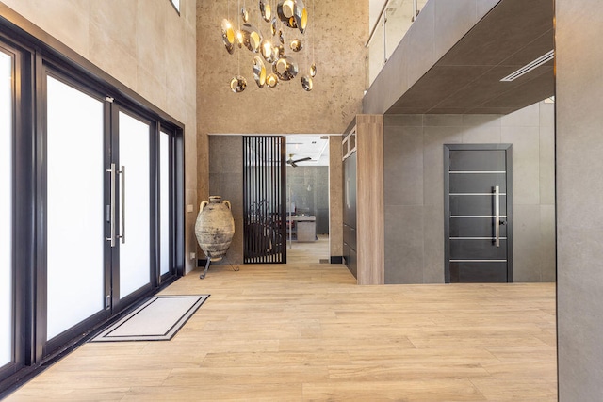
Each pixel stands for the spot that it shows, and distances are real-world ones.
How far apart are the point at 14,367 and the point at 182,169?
3404 millimetres

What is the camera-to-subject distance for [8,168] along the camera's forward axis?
2186mm

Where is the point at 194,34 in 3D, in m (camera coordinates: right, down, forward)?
(-2.07, -3.22, 5.65)

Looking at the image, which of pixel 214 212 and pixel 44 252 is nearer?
pixel 44 252

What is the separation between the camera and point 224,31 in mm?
2844

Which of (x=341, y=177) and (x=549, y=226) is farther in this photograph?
(x=341, y=177)

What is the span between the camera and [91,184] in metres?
3.05

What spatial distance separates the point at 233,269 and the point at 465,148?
458cm

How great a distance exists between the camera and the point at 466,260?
4652mm

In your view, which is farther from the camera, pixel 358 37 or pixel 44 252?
pixel 358 37

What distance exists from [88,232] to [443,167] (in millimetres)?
4770

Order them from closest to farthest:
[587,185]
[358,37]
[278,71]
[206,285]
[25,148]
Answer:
[587,185]
[25,148]
[278,71]
[206,285]
[358,37]

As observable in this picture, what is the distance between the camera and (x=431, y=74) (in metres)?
3.16

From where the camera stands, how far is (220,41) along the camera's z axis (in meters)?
5.82

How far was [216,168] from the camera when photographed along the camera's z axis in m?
6.04

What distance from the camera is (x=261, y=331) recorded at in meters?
2.91

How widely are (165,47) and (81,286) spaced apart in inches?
138

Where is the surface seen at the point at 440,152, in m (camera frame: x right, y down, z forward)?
(2.18, -0.77, 4.60)

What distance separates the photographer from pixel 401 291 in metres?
4.19

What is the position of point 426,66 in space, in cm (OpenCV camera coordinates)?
(132, -142, 309)

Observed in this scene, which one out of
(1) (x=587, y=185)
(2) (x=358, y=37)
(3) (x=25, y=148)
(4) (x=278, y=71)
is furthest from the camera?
(2) (x=358, y=37)

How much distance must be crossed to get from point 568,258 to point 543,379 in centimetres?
132

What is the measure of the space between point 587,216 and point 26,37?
3.76 m
